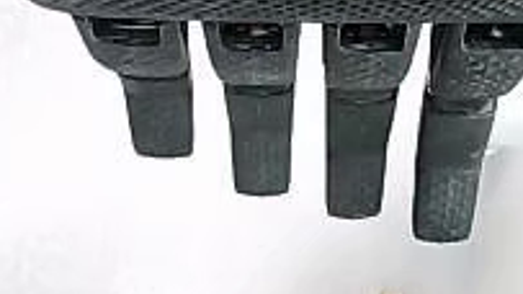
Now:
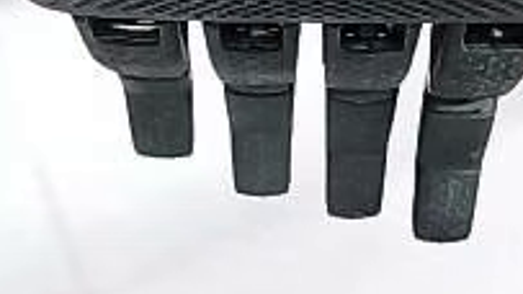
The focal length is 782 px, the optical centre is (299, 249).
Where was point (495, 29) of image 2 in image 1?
on the gripper
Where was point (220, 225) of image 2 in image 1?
out of view
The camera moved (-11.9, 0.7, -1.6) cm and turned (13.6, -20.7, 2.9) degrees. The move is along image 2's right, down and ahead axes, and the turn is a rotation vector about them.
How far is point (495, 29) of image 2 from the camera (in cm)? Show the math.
In image 1: it moves with the camera, so can't triangulate
Depth by eye ≈ 12.3 cm
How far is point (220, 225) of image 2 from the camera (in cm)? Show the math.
In image 1: out of view, so can't triangulate
Depth by eye ≈ 71.8 cm
